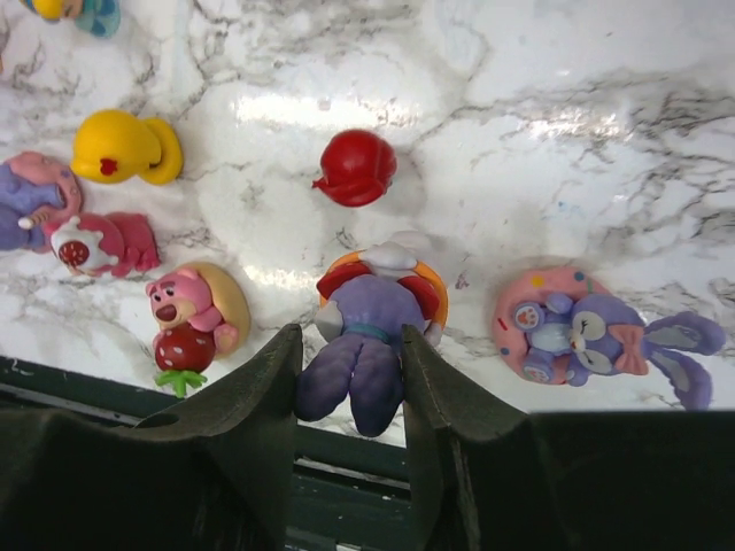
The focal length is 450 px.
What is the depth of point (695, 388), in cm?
16.4
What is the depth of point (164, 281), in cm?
25.2
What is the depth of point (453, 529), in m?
0.066
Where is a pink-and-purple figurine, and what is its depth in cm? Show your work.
Location: (39, 188)
Edges: (41, 154), (41, 251)
Span in pixels = 251 - 154 = 97 px
True span ≈ 6.0 cm
Distance from the camera = focal length × true span / span in pixels = 450 × 6.0 / 97 = 27.8 cm
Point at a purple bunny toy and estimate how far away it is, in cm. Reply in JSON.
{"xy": [609, 341], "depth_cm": 18.9}
